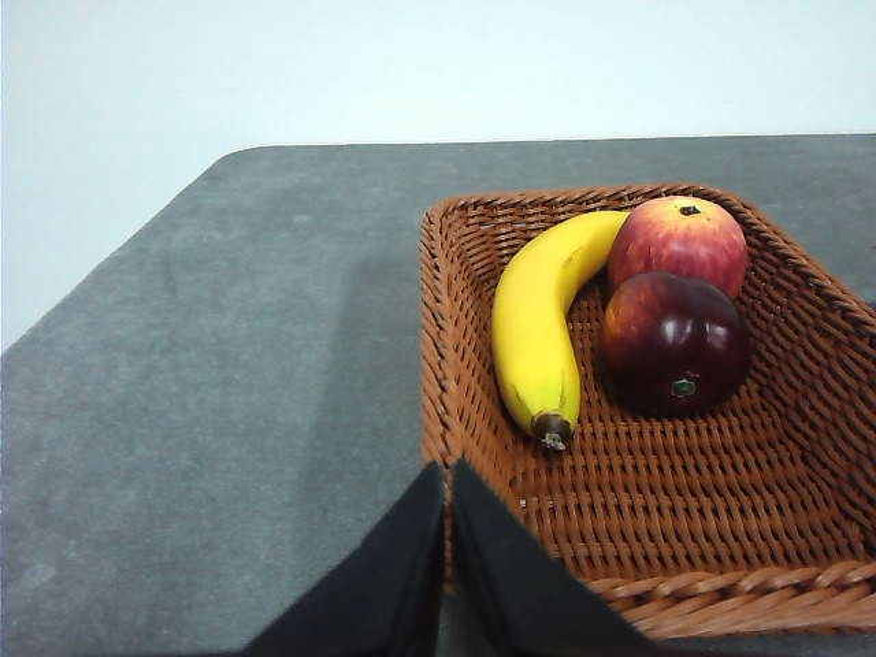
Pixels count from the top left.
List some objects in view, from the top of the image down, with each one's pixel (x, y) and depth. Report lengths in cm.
1. red apple: [696, 237]; 31.3 cm
2. red apple: [670, 345]; 27.0 cm
3. yellow banana: [535, 366]; 26.6 cm
4. brown wicker basket: [754, 513]; 25.0 cm

